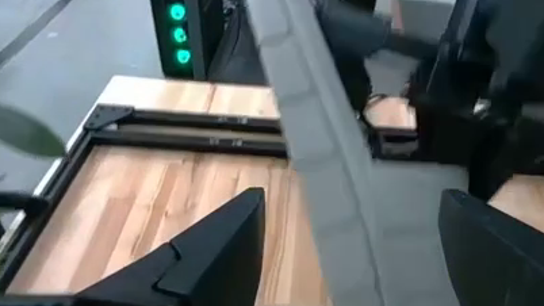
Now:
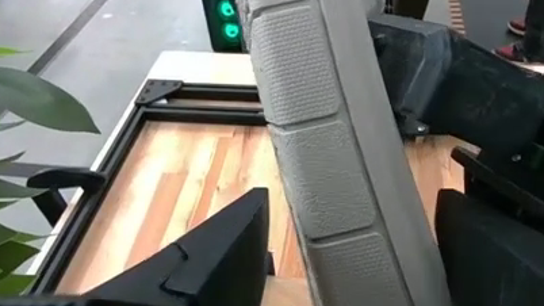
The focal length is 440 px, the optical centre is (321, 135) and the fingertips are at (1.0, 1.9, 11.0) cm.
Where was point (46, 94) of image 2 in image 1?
[23, 126]
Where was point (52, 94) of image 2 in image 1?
[28, 126]
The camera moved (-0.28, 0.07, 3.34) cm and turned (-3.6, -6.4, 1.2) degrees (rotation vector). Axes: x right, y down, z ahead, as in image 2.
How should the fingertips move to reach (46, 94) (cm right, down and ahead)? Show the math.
In image 1: (23, 126)
Lens distortion: small
With the camera's turn undone = (23, 126) rotated by (3.6, 6.4, -1.2) degrees = (89, 105)
Disparity in x = 89 - 46 = 43 px
Pixels from centre = 89 - 321 = -232 px
Depth = (focal length × move right - pixels from centre × move ahead) / disparity = (440 × (-0.28) - (-232) × 3.34) / 43 = (-123.2 - (-774.88)) / 43 = 651.68 / 43 = 15.2 cm
Right of the camera = (x - centre x) × depth / focal length = (46 - 321) × 15.2 / 440 = -9.5 cm
Down from the camera = (y - centre y) × depth / focal length = (94 - 135) × 15.2 / 440 = -1.4 cm
Offset = (right, down, depth) - fingertips = (-9.5, -1.4, 15.2) - (1.0, 1.9, 11.0) = (-10.5, -3.3, 4.2) cm
Between the fingers? no
